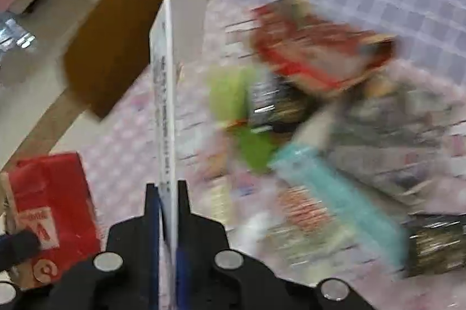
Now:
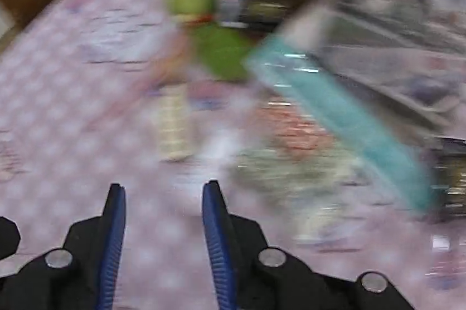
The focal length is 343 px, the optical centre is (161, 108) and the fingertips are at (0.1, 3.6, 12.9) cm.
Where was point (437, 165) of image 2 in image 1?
[410, 235]
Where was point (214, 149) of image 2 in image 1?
[249, 225]
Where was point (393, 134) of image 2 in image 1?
[379, 211]
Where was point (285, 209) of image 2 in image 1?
[298, 268]
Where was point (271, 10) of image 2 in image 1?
[290, 114]
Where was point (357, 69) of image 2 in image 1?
[352, 164]
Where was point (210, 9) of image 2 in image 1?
[244, 115]
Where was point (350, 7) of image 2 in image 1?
[349, 114]
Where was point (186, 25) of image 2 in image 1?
[227, 127]
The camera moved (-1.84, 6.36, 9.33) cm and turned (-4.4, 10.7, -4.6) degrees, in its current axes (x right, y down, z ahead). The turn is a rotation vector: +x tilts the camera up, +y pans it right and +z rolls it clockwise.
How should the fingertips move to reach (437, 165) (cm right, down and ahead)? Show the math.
Match in image 1: (410, 235)
Lens distortion: noticeable, but triangulation still works here
Corrected for the turn = (410, 235) rotated by (4.4, -10.7, 4.6) degrees = (310, 209)
Shift in x = 310 - 437 = -127 px
Pixels from centre = 310 - 161 = 149 px
Depth = (focal length · move right - pixels from centre · move ahead) / shift = (343 · (-1.84) - 149 · 9.33) / (-127) = (-631.12 - 1390.17) / (-127) = -2021.29 / (-127) = 15.9 cm
Right of the camera ≈ 17.2 cm
Down from the camera ≈ 3.6 cm
From the fingertips = (right, down, depth) - fingertips = (17.2, 3.6, 15.9) - (0.1, 3.6, 12.9) = (17.1, 0.0, 3.0) cm
Would the fingertips close on that exact spot? no
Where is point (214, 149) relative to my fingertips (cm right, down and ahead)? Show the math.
Match in image 1: (249, 225)
Lens distortion: too large to triangulate
Estimated depth ≈ 23.0 cm
Right of the camera ≈ 3.6 cm
Down from the camera ≈ 2.9 cm
From the fingertips = (right, down, depth) - fingertips = (3.6, 2.9, 23.0) - (0.1, 3.6, 12.9) = (3.5, -0.7, 10.1) cm
Would the fingertips close on that exact spot? no
